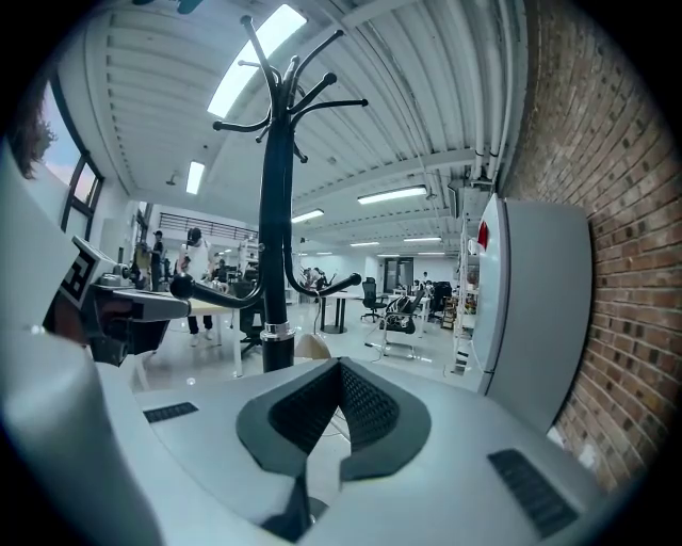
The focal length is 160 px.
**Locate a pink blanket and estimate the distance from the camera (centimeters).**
not in this picture

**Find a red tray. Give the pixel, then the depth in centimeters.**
can't see any red tray

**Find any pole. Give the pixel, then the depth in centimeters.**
(278, 212), 22 centimeters

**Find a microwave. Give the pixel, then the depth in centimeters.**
not in view

